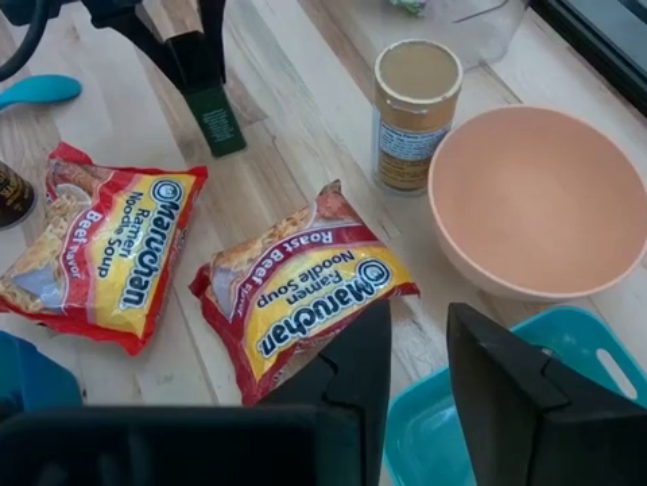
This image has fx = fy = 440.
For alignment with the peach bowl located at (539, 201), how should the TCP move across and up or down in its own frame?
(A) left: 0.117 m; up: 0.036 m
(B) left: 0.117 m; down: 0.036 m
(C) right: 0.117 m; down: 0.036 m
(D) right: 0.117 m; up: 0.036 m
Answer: C
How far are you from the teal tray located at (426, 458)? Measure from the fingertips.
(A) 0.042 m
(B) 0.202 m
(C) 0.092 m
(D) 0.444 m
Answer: B
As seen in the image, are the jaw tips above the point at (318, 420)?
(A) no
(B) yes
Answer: B
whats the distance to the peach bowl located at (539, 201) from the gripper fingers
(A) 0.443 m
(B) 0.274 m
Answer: B
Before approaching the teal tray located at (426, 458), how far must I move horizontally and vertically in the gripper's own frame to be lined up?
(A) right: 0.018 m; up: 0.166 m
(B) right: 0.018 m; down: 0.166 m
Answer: B
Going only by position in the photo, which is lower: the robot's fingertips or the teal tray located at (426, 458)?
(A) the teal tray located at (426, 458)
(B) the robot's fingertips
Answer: A
